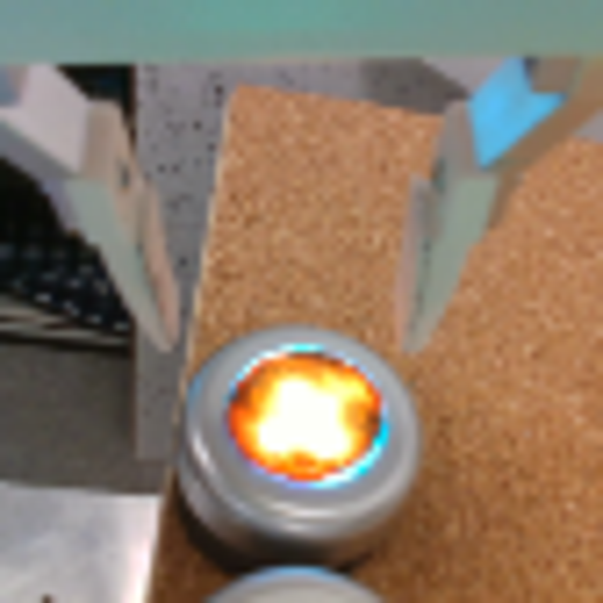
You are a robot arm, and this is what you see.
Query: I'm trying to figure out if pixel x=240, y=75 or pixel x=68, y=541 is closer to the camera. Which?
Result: Pixel x=68, y=541 is nearer.
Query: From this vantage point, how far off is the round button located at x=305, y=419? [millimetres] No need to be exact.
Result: Depth: 201 mm.
